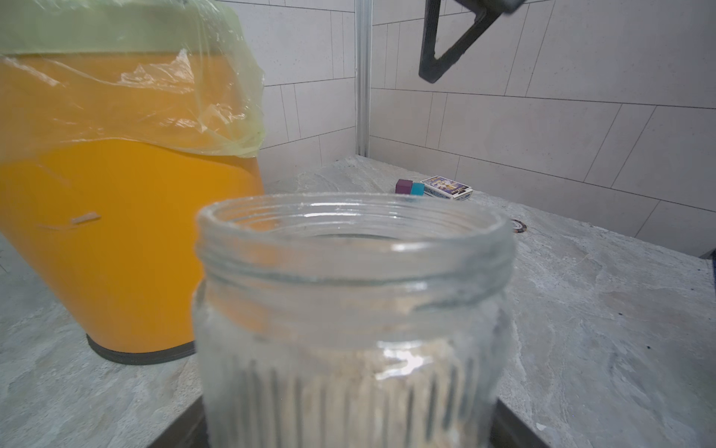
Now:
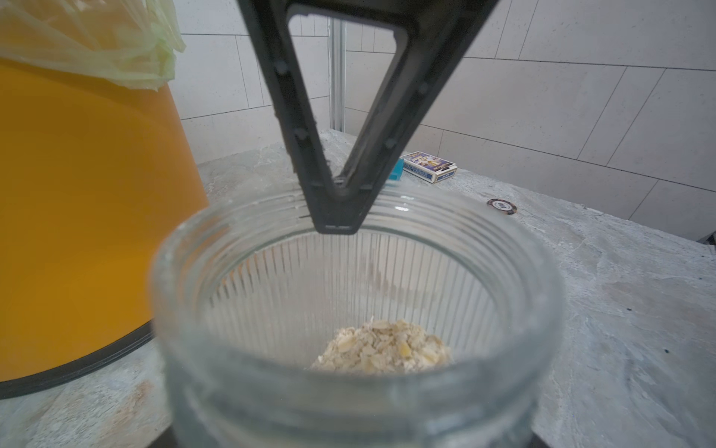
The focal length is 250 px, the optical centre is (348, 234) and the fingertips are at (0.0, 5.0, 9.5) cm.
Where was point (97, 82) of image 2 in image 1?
[228, 157]
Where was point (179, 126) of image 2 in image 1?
[259, 173]
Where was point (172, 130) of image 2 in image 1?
[258, 177]
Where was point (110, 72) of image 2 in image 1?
[237, 151]
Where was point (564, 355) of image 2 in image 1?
[558, 347]
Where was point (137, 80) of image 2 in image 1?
[248, 152]
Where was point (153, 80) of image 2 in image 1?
[255, 151]
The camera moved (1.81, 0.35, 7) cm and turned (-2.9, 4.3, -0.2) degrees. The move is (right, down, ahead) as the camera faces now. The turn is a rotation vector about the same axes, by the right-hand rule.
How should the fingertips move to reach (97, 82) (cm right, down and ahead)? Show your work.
Same point in image 1: (228, 157)
Lens distortion: small
Corrected for the turn = (228, 157) rotated by (2.9, -4.3, 0.2) degrees = (202, 139)
Shift in x = 202 - 97 = 105 px
Pixels from centre = 202 - 348 = -146 px
Depth = (focal length × move right - pixels from centre × move ahead) / shift = (250 × 1.81 - (-146) × 7) / 105 = (452.5 - (-1022)) / 105 = 1474.5 / 105 = 14.0 cm
Right of the camera ≈ -14.0 cm
Down from the camera ≈ -8.0 cm
From the fingertips = (right, down, depth) - fingertips = (-14.0, -8.0, 14.0) - (0.0, 5.0, 9.5) = (-14.0, -13.0, 4.5) cm
Between the fingers? no
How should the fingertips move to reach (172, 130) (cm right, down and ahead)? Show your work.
Same point in image 1: (258, 177)
Lens distortion: small
Corrected for the turn = (258, 177) rotated by (2.9, -4.3, 0.2) degrees = (235, 161)
Shift in x = 235 - 172 = 63 px
Pixels from centre = 235 - 348 = -113 px
Depth = (focal length × move right - pixels from centre × move ahead) / shift = (250 × 1.81 - (-113) × 7) / 63 = (452.5 - (-791)) / 63 = 1243.5 / 63 = 19.7 cm
Right of the camera ≈ -13.8 cm
Down from the camera ≈ -7.7 cm
From the fingertips = (right, down, depth) - fingertips = (-13.8, -7.7, 19.7) - (0.0, 5.0, 9.5) = (-13.8, -12.7, 10.2) cm
Between the fingers? no
